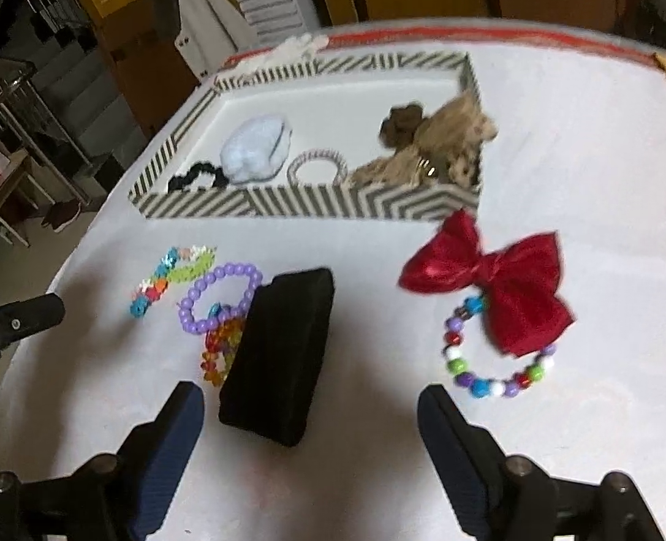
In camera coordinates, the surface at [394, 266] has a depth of 10.1 in.
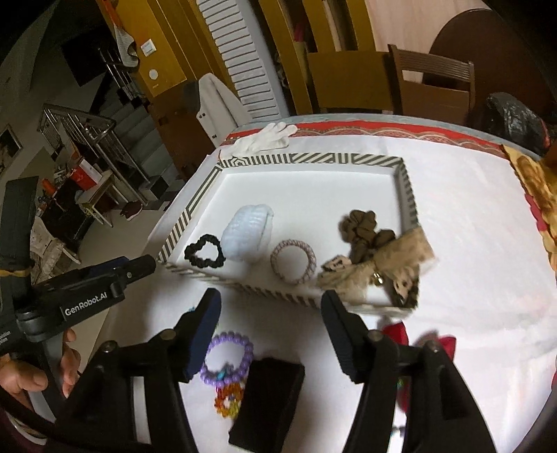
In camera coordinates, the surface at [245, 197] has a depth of 13.9 in.
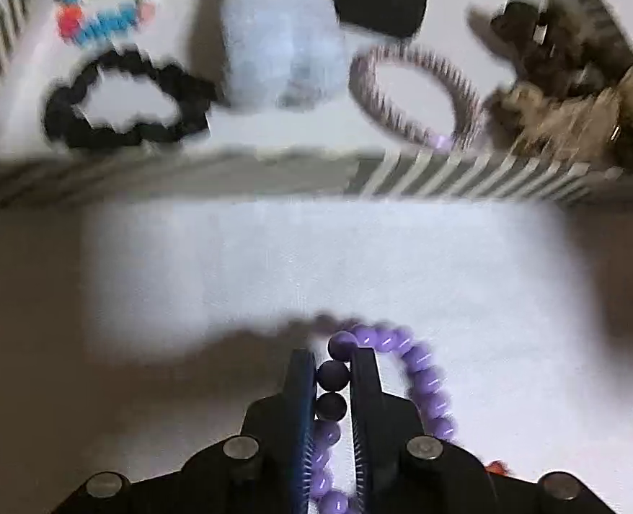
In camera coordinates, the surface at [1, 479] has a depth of 4.5 in.
